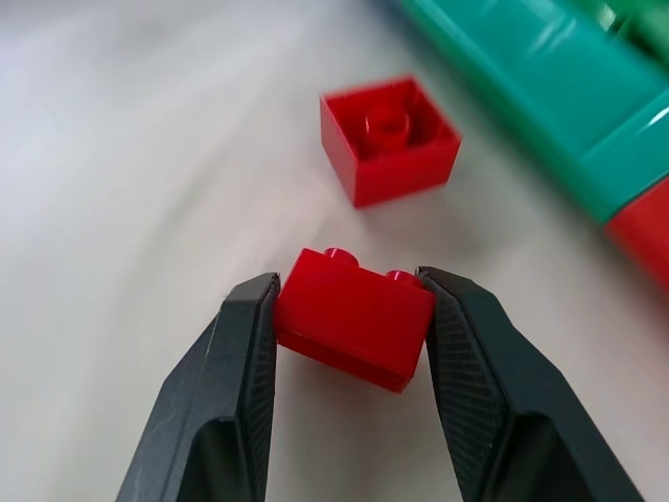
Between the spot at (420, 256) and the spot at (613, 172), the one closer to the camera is the spot at (613, 172).
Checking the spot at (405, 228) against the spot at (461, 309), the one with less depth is the spot at (461, 309).
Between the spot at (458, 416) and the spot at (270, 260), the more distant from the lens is the spot at (270, 260).
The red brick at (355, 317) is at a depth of 8 cm.
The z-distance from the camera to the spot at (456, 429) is 7 cm.
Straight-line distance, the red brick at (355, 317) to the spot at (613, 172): 7 cm.
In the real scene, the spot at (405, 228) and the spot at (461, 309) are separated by 6 cm, point to point.
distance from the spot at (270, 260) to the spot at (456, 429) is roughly 8 cm
